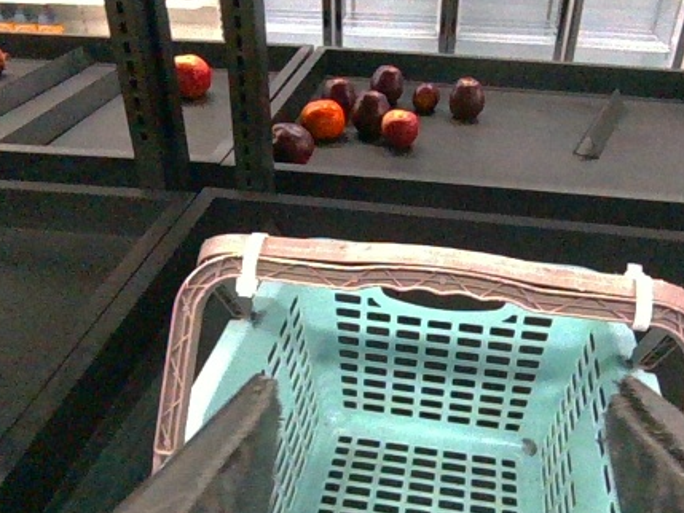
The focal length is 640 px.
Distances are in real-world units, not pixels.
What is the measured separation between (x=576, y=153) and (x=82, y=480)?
103.4 centimetres

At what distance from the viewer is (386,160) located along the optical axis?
121.2cm

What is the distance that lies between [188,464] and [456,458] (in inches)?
21.54

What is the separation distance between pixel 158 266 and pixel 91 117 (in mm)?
825

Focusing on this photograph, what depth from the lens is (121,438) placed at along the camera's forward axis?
619mm

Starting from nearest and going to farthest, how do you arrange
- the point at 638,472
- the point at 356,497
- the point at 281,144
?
1. the point at 638,472
2. the point at 356,497
3. the point at 281,144

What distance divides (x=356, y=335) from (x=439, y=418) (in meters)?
0.12

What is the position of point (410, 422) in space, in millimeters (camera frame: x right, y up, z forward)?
(67, -163, 618)

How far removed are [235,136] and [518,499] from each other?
0.59m

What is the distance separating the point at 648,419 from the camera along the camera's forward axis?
87 mm

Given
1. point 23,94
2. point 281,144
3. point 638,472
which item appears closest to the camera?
point 638,472

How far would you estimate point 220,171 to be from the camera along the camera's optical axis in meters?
1.00

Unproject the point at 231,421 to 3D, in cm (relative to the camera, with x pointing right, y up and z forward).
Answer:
(-1.5, -2.3, 9.0)

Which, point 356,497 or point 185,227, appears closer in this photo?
point 356,497

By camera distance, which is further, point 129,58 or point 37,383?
point 129,58

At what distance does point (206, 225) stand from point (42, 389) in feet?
1.10

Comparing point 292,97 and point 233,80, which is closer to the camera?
point 233,80

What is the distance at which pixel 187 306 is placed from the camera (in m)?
0.35

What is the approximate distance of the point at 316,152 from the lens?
1249mm

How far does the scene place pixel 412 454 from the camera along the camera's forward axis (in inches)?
23.25

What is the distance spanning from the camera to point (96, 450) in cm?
61.1

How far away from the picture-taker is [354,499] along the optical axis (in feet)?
1.81

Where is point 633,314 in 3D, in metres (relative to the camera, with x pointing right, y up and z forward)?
(0.146, -0.029, 0.308)
